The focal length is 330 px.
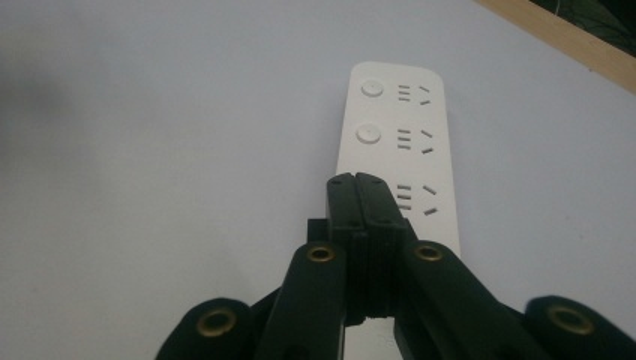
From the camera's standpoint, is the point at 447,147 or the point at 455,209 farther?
the point at 447,147

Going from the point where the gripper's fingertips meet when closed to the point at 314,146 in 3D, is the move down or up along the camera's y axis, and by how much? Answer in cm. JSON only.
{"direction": "up", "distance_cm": 3.1}

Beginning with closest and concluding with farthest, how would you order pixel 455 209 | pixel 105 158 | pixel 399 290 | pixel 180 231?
pixel 399 290 < pixel 455 209 < pixel 180 231 < pixel 105 158

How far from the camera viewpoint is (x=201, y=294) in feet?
0.581

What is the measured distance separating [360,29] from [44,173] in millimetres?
292

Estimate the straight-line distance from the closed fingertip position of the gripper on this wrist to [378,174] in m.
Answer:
0.080

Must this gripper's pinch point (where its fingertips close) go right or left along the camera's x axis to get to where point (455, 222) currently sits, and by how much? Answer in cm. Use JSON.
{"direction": "right", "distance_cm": 6.4}

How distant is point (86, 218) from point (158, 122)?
0.278ft

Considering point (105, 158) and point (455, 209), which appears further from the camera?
point (105, 158)

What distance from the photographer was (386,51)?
0.308 m

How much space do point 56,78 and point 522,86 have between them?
400 millimetres

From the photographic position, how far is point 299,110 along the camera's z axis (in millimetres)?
259

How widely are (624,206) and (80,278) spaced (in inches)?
13.63

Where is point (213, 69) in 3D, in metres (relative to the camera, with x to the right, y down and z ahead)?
(-0.090, -0.096, 0.283)

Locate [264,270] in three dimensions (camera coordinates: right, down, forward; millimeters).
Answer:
(-30, 52, 186)

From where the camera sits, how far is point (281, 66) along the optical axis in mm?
289

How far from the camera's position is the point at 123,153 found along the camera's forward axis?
228mm

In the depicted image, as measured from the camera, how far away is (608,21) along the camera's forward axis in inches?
61.85

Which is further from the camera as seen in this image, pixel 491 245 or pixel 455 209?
pixel 491 245

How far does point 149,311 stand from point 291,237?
0.280 feet

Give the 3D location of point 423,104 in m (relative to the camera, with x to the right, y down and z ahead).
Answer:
(0.072, -0.051, 0.221)

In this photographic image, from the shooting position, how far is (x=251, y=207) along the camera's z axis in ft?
0.685

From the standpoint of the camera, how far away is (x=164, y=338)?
0.164 meters

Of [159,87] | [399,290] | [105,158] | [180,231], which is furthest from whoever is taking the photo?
[159,87]

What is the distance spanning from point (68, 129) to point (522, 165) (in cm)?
33.5

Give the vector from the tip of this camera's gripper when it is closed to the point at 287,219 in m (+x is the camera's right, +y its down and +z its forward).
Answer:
(-0.028, 0.019, 0.092)

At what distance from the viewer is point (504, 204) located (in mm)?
218
